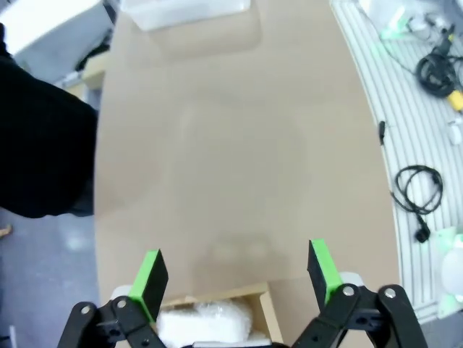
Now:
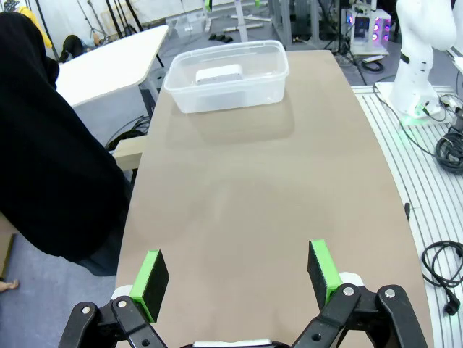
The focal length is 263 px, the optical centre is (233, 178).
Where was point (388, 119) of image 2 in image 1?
[365, 30]
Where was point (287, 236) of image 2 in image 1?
[253, 155]
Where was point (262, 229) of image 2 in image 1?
[228, 148]
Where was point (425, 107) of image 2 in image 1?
[408, 23]
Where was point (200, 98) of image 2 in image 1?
[159, 14]
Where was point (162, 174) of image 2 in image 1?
[125, 98]
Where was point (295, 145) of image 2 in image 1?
[262, 57]
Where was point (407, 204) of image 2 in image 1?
[382, 123]
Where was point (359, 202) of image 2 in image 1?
[329, 120]
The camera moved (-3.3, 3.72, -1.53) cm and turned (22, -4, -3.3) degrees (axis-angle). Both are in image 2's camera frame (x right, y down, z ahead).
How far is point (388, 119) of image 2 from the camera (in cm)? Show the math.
In image 1: (365, 30)
Lens distortion: too large to triangulate
Estimated depth: about 77.4 cm
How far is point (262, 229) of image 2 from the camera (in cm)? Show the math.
In image 1: (228, 148)
Lens distortion: small
With the camera's turn undone = (228, 148) rotated by (-22, 4, 3.3) degrees = (246, 251)
Parallax in y = 251 - 229 = 22 px
Pixels from centre = 251 - 178 = 73 px
Depth = (focal length * move down - pixels from centre * move ahead) / parallax = (263 * 3.72 - 73 * (-1.53)) / 22 = (978.36 - (-111.69)) / 22 = 1090.05 / 22 = 49.5 cm
